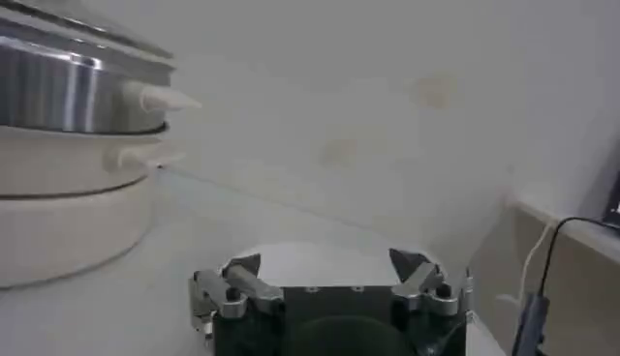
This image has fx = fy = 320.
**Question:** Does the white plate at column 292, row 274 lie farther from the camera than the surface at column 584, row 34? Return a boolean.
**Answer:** false

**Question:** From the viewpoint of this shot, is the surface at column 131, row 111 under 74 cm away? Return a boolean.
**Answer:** true

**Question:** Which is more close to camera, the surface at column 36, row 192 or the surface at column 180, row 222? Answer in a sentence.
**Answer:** Of the surface at column 36, row 192 and the surface at column 180, row 222, the one in front from the camera's view is the surface at column 36, row 192.

